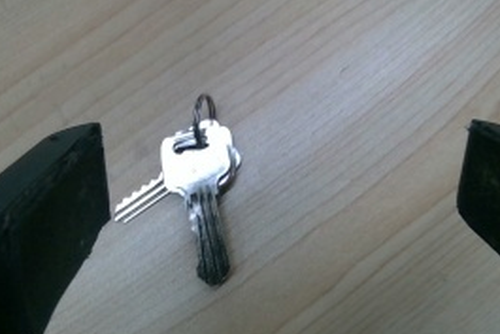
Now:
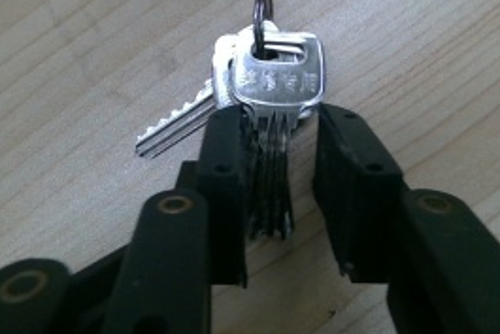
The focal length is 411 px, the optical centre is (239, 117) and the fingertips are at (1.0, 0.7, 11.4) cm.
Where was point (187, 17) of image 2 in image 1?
[156, 117]
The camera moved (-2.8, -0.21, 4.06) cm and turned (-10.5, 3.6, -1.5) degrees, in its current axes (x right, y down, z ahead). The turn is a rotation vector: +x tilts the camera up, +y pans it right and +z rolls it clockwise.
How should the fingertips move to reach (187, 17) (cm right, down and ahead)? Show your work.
In image 1: (156, 117)
Lens distortion: small
Corrected for the turn = (156, 117) rotated by (10.5, -3.6, 1.5) degrees = (128, 38)
Parallax in x = 128 - 187 = -59 px
Pixels from centre = 128 - 239 = -111 px
Depth = (focal length * move right - pixels from centre * move ahead) / parallax = (411 * (-2.8) - (-111) * 4.06) / (-59) = (-1150.8 - (-450.66)) / (-59) = -700.14 / (-59) = 11.9 cm
Right of the camera = (x - centre x) * depth / focal length = (187 - 239) * 11.9 / 411 = -1.5 cm
Down from the camera = (y - centre y) * depth / focal length = (17 - 117) * 11.9 / 411 = -2.9 cm
Offset = (right, down, depth) - fingertips = (-1.5, -2.9, 11.9) - (1.0, 0.7, 11.4) = (-2.5, -3.6, 0.5) cm
Between the fingers? no
